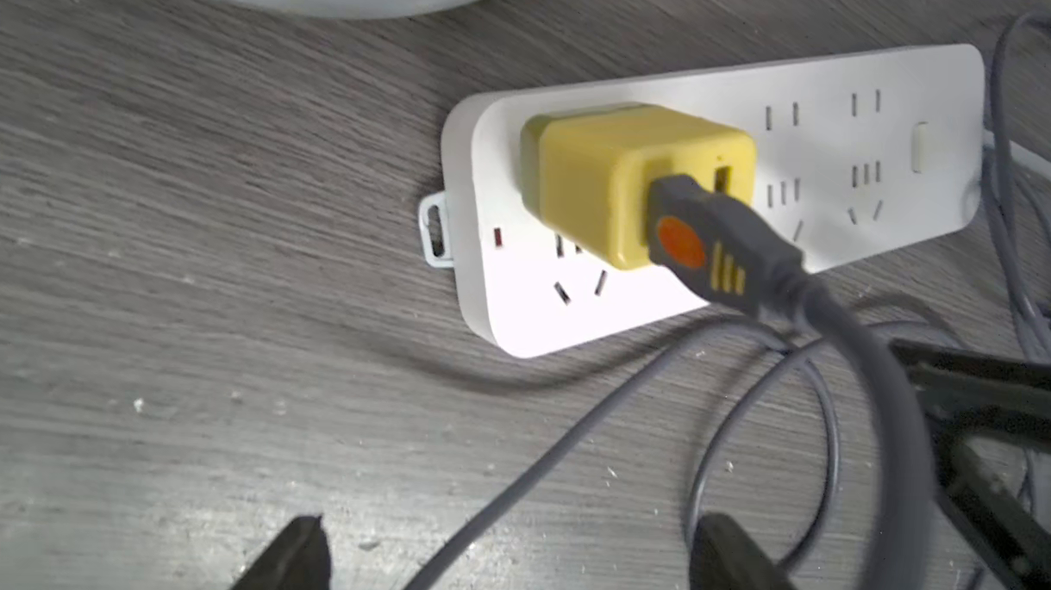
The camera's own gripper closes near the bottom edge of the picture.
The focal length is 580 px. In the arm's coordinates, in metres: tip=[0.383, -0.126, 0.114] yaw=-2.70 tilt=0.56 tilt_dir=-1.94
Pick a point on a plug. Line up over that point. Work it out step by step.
Plug: at (590, 157)
Going straight down, the gripper lands at: (375, 373)
Offset right in the picture ≈ 0.031 m
Offset up in the picture ≈ 0.062 m
Picture right, in the arm's axes = (cos(yaw), sin(yaw)) = (cos(-2.70), sin(-2.70)) = (-0.904, -0.427)
Picture up, in the arm's axes = (-sin(yaw), cos(yaw)) = (0.427, -0.904)
Move = offset right · picture right + offset up · picture up = 0.031 · (-0.904, -0.427) + 0.062 · (0.427, -0.904) = (-0.002, -0.069) m
New position = tip + move = (0.383, -0.126) + (-0.002, -0.069) = (0.381, -0.195) m
Distance to move = √((-0.002)² + (-0.069)²) = 0.069 m
Lined up before the move (within 0.02 m)? 0.069 ≥ 0.02, so no
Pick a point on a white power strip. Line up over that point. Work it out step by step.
White power strip: at (866, 128)
Going straight down, the gripper lands at: (375, 373)
Offset right in the picture ≈ 0.175 m
Offset up in the picture ≈ 0.072 m
Picture right, in the arm's axes = (cos(yaw), sin(yaw)) = (cos(-2.70), sin(-2.70)) = (-0.904, -0.427)
Picture up, in the arm's axes = (-sin(yaw), cos(yaw)) = (0.427, -0.904)
Move = offset right · picture right + offset up · picture up = 0.175 · (-0.904, -0.427) + 0.072 · (0.427, -0.904) = (-0.127, -0.140) m
New position = tip + move = (0.383, -0.126) + (-0.127, -0.140) = (0.256, -0.266) m
Distance to move = √((-0.127)² + (-0.140)²) = 0.189 m
Lined up before the move (within 0.02 m)? 0.189 ≥ 0.02, so no
